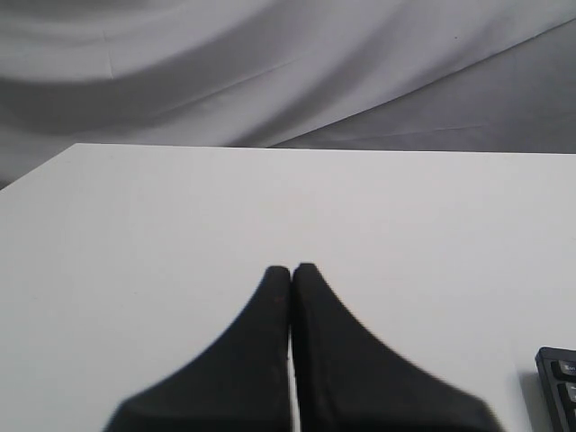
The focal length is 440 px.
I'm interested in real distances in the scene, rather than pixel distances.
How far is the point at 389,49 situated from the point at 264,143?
0.41m

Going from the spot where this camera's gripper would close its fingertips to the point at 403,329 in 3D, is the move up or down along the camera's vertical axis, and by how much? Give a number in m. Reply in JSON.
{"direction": "down", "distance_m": 0.071}

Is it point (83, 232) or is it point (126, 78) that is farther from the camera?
point (126, 78)

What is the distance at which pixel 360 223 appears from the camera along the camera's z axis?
477 millimetres

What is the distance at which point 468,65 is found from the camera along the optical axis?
105.1cm

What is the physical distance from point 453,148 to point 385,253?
83.5 centimetres

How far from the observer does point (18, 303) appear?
0.40 m

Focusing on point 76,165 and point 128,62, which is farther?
point 128,62

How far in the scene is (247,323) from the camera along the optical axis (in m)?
0.08

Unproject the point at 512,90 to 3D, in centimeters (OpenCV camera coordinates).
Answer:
(53.1, -24.8, 105.0)

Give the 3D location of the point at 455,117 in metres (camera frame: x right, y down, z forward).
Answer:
(0.427, -0.198, 1.122)

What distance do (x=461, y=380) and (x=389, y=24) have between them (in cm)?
91.6

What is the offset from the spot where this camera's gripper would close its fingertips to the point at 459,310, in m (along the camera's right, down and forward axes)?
(0.136, 0.060, 0.236)

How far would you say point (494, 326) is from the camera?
34.0cm

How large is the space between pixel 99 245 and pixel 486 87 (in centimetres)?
94.5

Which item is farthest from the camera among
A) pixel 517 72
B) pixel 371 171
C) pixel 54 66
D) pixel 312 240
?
pixel 54 66

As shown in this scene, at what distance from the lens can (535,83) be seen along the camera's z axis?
3.368 ft

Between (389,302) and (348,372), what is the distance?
1.043ft

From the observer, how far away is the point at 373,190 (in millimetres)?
536

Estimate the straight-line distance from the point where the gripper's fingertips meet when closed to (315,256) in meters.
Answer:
0.32

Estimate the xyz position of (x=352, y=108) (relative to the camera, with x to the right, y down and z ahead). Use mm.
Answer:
(174, -232, 1171)

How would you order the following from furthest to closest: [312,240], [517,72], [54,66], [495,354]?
[54,66]
[517,72]
[312,240]
[495,354]

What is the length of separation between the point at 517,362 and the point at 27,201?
55.8 centimetres

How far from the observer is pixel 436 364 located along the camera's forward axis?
314 millimetres

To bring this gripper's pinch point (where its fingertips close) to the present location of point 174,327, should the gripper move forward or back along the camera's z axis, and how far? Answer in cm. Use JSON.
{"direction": "forward", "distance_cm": 24.5}

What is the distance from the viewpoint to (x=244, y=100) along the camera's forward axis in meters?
1.20
